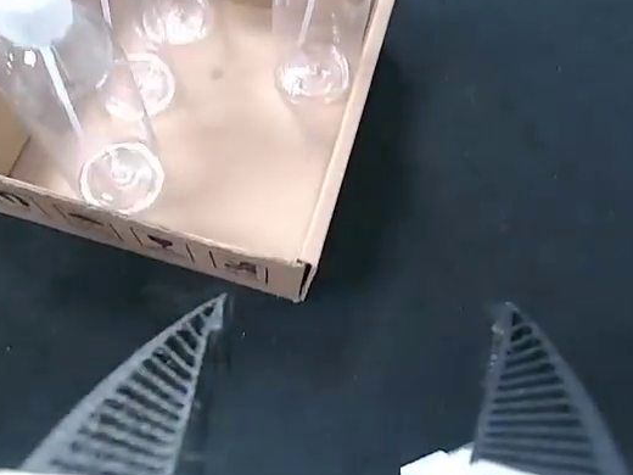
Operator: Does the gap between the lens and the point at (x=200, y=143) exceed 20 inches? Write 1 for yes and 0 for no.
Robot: 0
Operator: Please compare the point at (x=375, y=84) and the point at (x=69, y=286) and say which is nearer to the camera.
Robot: point at (x=69, y=286)
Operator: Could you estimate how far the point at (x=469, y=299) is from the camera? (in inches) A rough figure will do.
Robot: 10
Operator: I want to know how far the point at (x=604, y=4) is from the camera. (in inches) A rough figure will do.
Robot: 12
